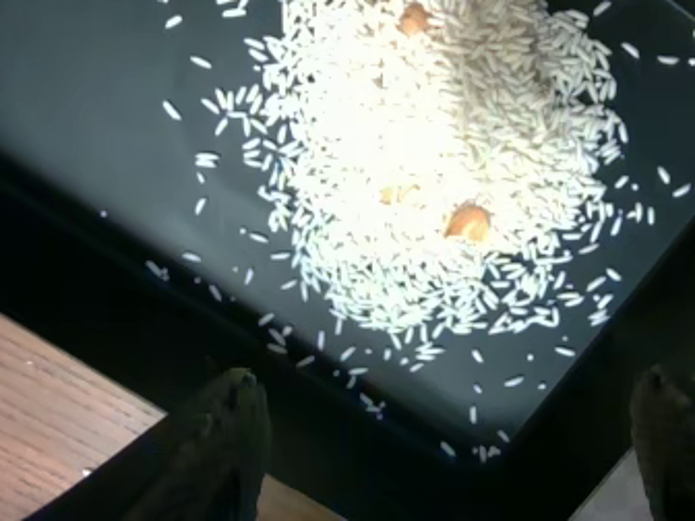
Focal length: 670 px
<question>Which horizontal and vertical shift centers the end effector on the black tray at x=367, y=466 (cm)?</question>
<answer>left: 2.4 centimeters / down: 11.2 centimeters</answer>
<question>What forward distance along the tool axis separates the fingertips from the black tray at x=367, y=466 (cm)?</question>
<answer>8.2 centimeters</answer>
